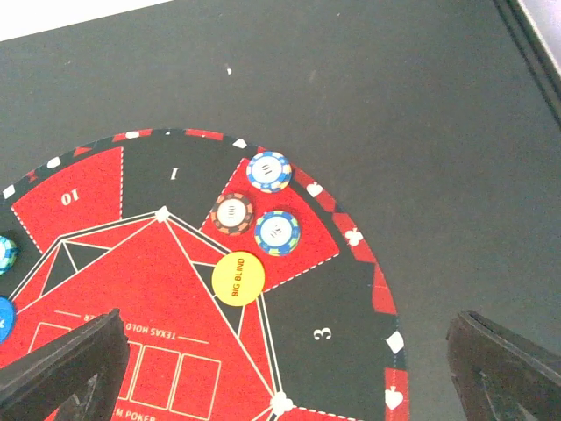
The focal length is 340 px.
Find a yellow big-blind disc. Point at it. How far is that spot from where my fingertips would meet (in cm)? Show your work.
Where the fingertips would meet: at (286, 331), depth ≈ 9.6 cm
Yellow big-blind disc: at (238, 275), depth ≈ 31.1 cm
Ahead = object depth - fingertip depth = 31.1 - 9.6 = 21.5 cm
Right of the fingertips ≈ -3.7 cm
Down from the fingertips ≈ 2.5 cm
Straight-line distance = √(ahead² + right² + down²) = √(21.5² + (-3.7)² + 2.5²) = 22.0 cm
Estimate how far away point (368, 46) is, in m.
0.385
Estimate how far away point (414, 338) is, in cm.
27.9
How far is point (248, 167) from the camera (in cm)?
33.5
